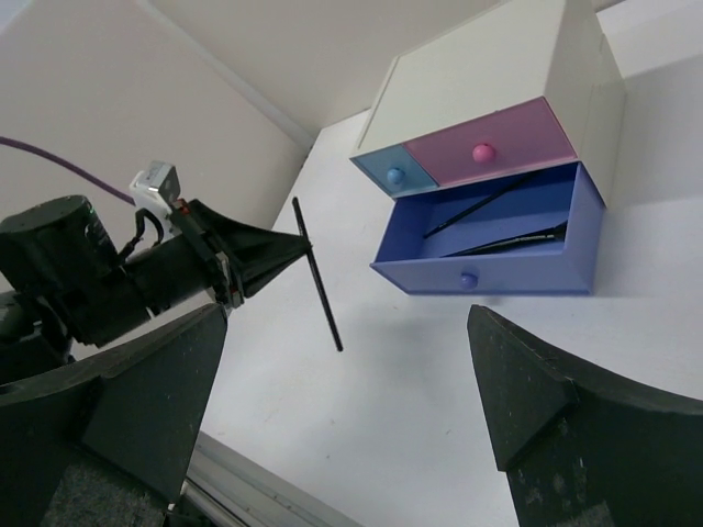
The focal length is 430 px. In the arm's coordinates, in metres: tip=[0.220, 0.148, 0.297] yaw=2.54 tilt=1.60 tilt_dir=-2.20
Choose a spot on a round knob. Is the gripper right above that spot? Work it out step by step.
Round knob: pixel (484, 153)
Going straight down, the gripper lands at: (617, 488)
Gap right in the image ≈ 0.020 m, after correcting for the viewing angle (in raw pixels, the point is left of the landing spot)
Gap up in the image ≈ 0.256 m
Image right, in the arm's axes = (cos(yaw), sin(yaw)) = (cos(2.54), sin(2.54)) = (-0.824, 0.566)
Image up, in the arm's axes = (-sin(yaw), cos(yaw)) = (-0.566, -0.824)
Move = gap right · image right + gap up · image up = 0.020 · (-0.824, 0.566) + 0.256 · (-0.566, -0.824) = (-0.161, -0.200) m
Target = tip + move = (0.220, 0.148) + (-0.161, -0.200) = (0.059, -0.052) m
Length of the move = √((-0.161)² + (-0.200)²) = 0.257 m
Lined up (within 0.02 m)? 0.257 ≥ 0.02, so no
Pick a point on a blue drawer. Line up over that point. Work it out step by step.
Blue drawer: pixel (560, 194)
Going straight down, the gripper lands at: (617, 488)
Gap right in the image ≈ 0.050 m, after correcting for the viewing angle (in raw pixels, the point is left of the landing spot)
Gap up in the image ≈ 0.281 m
Image right, in the arm's axes = (cos(yaw), sin(yaw)) = (cos(2.54), sin(2.54)) = (-0.824, 0.566)
Image up, in the arm's axes = (-sin(yaw), cos(yaw)) = (-0.566, -0.824)
Move = gap right · image right + gap up · image up = 0.050 · (-0.824, 0.566) + 0.281 · (-0.566, -0.824) = (-0.200, -0.203) m
Target = tip + move = (0.220, 0.148) + (-0.200, -0.203) = (0.020, -0.055) m
Length of the move = √((-0.200)² + (-0.203)²) = 0.285 m
Lined up to begin with (within 0.02 m)? 0.285 ≥ 0.02, so no
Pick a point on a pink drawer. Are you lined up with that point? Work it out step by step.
Pink drawer: pixel (521, 137)
Going straight down, the gripper lands at: (617, 488)
Gap right in the image ≈ 0.053 m, after correcting for the viewing angle (in raw pixels, the point is left of the landing spot)
Gap up in the image ≈ 0.246 m
Image right, in the arm's axes = (cos(yaw), sin(yaw)) = (cos(2.54), sin(2.54)) = (-0.824, 0.566)
Image up, in the arm's axes = (-sin(yaw), cos(yaw)) = (-0.566, -0.824)
Move = gap right · image right + gap up · image up = 0.053 · (-0.824, 0.566) + 0.246 · (-0.566, -0.824) = (-0.183, -0.173) m
Target = tip + move = (0.220, 0.148) + (-0.183, -0.173) = (0.037, -0.025) m
Length of the move = √((-0.183)² + (-0.173)²) = 0.252 m
Lined up (within 0.02 m)? 0.252 ≥ 0.02, so no
